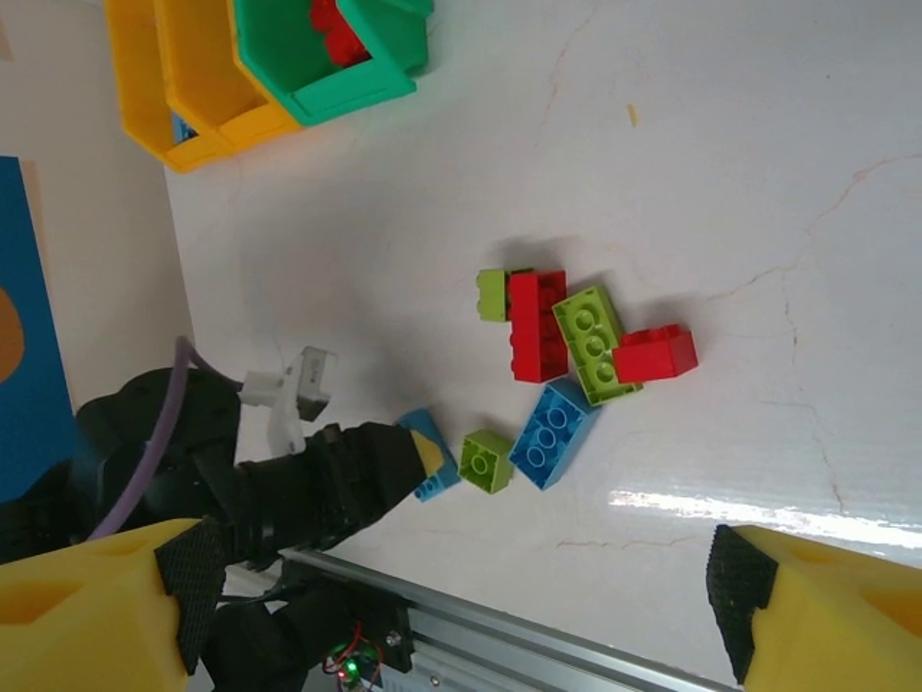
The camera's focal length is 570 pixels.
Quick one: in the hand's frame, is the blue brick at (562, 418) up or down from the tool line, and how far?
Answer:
Down: 0.122 m
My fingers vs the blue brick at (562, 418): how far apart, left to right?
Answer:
Right: 0.060 m
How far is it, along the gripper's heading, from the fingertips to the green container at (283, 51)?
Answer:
0.397 m
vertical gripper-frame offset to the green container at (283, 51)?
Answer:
Up: 0.080 m
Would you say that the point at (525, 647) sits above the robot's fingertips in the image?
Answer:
No
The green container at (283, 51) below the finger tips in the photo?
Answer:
No
